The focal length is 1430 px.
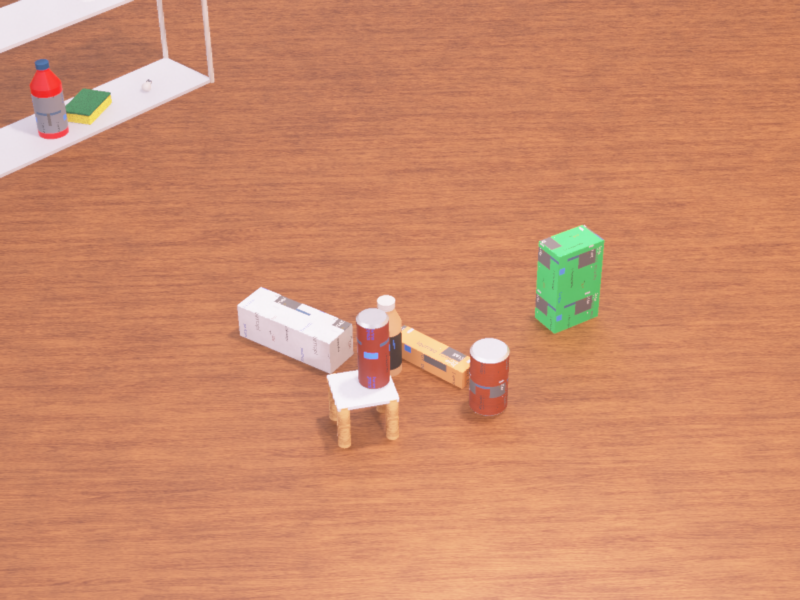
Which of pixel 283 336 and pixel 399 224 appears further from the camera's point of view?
pixel 399 224

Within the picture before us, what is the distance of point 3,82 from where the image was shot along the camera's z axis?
11.357ft

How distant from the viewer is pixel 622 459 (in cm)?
234.5

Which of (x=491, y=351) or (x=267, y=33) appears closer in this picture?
(x=491, y=351)

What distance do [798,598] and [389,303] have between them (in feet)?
2.69

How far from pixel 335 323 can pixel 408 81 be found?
1.07m

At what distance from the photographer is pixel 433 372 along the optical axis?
8.292ft

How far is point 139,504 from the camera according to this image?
2273 millimetres

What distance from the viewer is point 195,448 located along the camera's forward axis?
2.38 m

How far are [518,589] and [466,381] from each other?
1.574 feet

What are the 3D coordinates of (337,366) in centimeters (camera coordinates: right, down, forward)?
(-11.1, 11.8, 254.5)

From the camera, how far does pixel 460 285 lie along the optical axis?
2750 mm

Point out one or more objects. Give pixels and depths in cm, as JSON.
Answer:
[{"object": "can", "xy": [488, 377], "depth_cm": 238.3}]

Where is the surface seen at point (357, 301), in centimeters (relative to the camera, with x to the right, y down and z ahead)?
(-8.0, 0.3, 271.2)

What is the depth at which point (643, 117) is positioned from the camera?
3.28 metres

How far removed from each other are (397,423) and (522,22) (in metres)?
1.65

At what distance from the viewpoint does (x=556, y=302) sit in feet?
8.46

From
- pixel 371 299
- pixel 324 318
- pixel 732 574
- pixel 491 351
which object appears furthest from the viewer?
pixel 371 299
